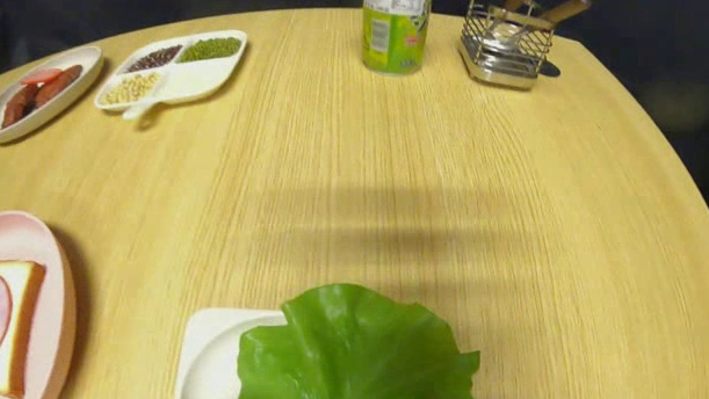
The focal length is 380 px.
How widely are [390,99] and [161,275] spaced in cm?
25.4

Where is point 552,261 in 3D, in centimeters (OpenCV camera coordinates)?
(13.5, 4.3, 23.1)

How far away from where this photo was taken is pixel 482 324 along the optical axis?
0.20 metres

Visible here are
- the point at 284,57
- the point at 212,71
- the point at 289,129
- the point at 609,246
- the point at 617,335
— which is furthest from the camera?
the point at 284,57

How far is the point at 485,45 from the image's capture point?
1.117 feet

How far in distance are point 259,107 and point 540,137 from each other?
0.833 ft

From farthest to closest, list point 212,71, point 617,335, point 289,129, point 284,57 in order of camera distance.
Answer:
1. point 284,57
2. point 212,71
3. point 289,129
4. point 617,335

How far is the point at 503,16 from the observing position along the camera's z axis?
0.980 feet

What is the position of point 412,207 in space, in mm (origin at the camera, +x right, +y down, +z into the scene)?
(40, 5, 258)

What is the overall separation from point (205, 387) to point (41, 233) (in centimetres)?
17.8

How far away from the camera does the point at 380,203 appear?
0.26m

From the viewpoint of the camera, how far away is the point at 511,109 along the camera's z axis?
1.108 ft

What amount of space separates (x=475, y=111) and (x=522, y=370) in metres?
0.25

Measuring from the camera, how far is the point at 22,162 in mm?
305

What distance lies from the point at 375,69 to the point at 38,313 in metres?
0.38

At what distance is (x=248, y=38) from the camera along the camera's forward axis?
1.456ft

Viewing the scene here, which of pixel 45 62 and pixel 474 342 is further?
pixel 45 62

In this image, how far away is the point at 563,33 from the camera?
0.56m

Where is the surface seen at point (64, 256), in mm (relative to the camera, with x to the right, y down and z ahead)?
(-194, 35, 199)

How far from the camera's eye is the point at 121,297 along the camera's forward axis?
210 mm

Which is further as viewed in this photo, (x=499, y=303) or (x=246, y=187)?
(x=246, y=187)

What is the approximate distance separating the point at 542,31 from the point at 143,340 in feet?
1.44

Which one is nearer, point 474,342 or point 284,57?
point 474,342
